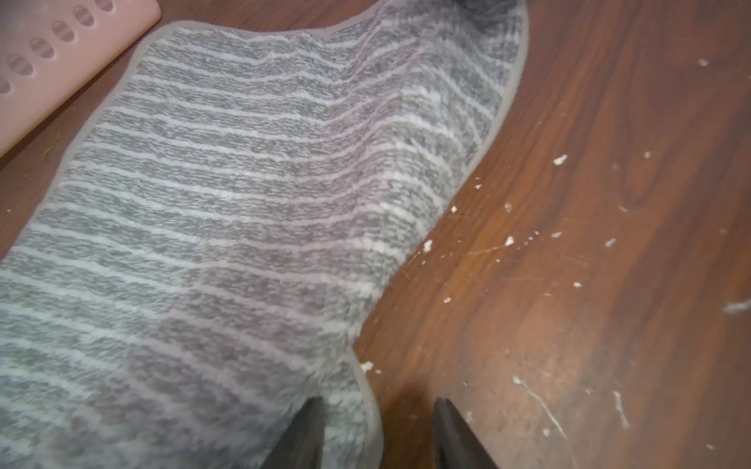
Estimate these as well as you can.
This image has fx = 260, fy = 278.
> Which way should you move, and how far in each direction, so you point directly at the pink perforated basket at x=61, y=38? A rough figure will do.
Along its own axes, the gripper should go toward the pink perforated basket by 0.18 meters left and 0.12 meters up.
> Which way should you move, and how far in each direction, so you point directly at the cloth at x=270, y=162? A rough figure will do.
Along its own axes, the gripper should go toward the cloth by 0.06 meters left and 0.06 meters up.
